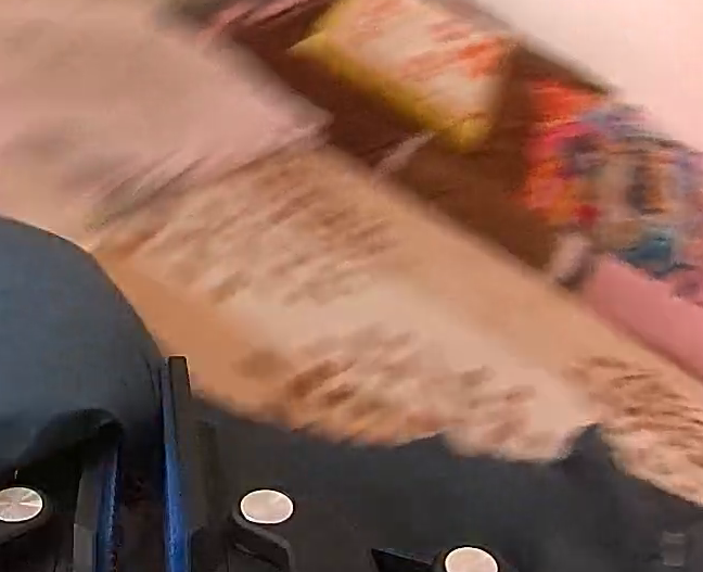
Report the depth value at pixel (x=247, y=532). (Unit: m) Leave out the unit.
Answer: 0.077
Depth reading at pixel (x=666, y=357)? (Unit: m) Leave out the unit.
Answer: 0.962
Where along the depth axis is pixel (x=259, y=165), counting from the camera? (Unit: m) Leave out the unit.
Answer: 0.823
